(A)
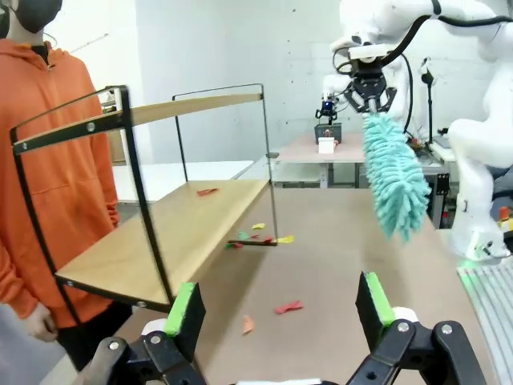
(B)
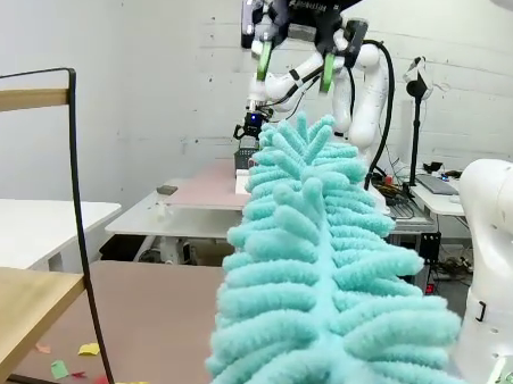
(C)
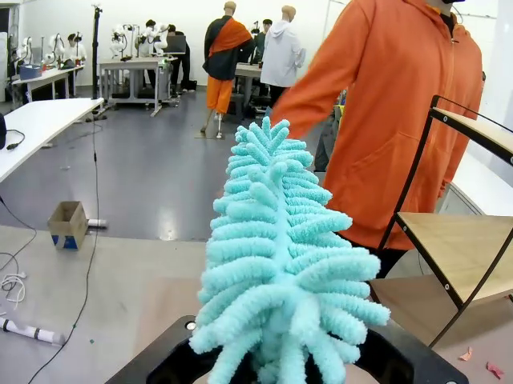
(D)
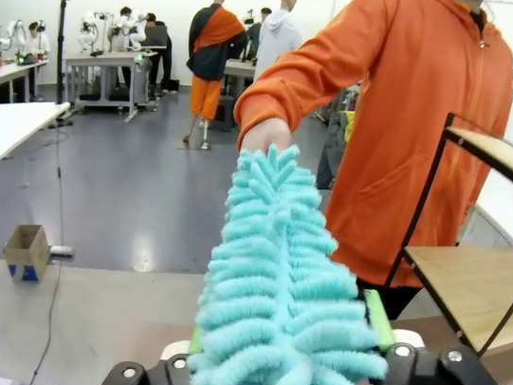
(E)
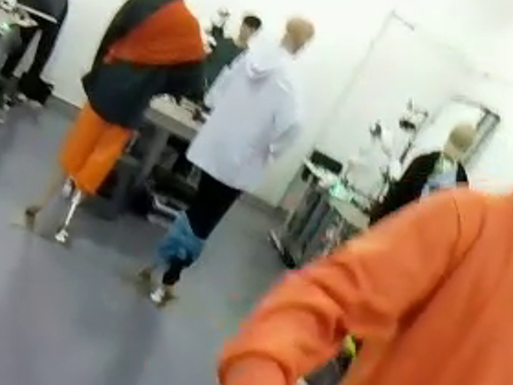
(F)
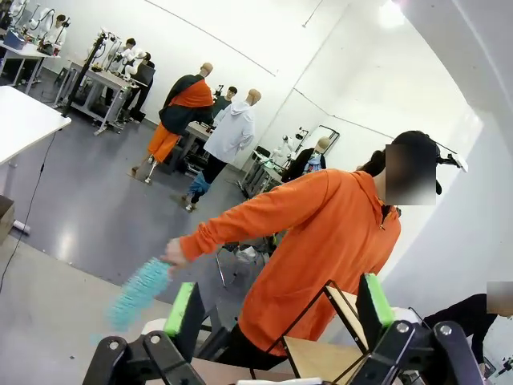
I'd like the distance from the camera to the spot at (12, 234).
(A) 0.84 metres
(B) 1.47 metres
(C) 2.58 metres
(B)
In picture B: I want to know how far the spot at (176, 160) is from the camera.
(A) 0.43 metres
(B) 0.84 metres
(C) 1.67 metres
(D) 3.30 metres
(D)
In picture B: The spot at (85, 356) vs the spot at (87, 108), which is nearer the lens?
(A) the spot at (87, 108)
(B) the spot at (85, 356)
(B)
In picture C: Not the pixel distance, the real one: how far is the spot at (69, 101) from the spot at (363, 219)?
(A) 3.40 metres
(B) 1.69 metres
(B)
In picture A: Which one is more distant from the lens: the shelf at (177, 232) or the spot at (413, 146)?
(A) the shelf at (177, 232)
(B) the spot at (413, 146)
(B)
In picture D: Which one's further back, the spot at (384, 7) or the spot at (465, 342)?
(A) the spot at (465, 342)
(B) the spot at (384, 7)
(B)
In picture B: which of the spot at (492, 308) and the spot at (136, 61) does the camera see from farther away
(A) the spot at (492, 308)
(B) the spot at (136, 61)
(B)
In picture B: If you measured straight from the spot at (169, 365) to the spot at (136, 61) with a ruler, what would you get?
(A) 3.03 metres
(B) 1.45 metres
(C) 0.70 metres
(A)
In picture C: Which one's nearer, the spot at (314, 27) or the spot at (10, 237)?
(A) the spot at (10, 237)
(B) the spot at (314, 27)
(A)
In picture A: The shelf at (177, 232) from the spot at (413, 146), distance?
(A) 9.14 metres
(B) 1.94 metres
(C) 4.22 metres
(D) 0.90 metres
(B)
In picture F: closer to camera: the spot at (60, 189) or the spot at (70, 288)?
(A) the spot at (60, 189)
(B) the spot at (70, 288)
(B)
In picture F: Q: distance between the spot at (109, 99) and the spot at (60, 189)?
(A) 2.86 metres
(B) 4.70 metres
(A)
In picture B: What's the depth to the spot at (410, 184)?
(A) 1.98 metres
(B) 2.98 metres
(A)
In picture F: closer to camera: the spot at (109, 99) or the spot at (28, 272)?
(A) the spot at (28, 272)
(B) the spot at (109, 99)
(A)
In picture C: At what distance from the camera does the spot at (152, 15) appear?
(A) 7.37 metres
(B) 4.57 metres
(B)
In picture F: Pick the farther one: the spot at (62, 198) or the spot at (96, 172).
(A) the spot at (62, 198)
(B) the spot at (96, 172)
(B)
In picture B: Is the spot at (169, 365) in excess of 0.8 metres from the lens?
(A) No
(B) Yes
(A)
